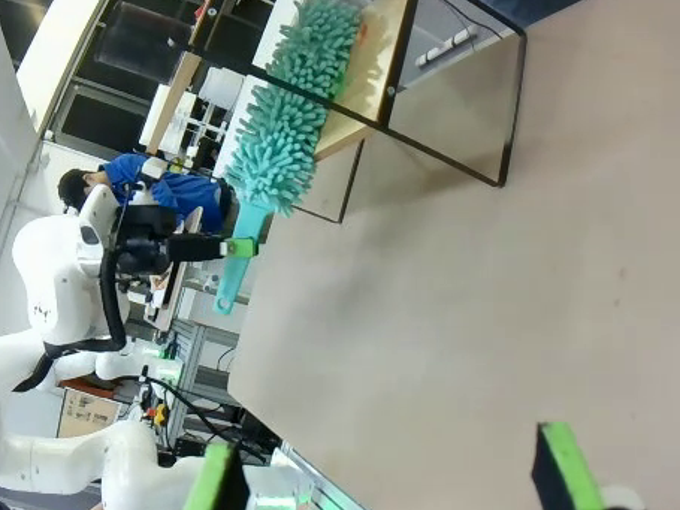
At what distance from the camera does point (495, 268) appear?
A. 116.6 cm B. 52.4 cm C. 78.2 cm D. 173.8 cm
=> B.
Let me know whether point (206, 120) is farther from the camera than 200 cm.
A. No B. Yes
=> B.
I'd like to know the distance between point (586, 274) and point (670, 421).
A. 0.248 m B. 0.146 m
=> B.
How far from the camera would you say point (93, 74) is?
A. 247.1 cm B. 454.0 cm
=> B.
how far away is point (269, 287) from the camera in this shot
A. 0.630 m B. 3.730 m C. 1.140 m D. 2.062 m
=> C.
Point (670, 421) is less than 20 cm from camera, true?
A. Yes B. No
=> B.
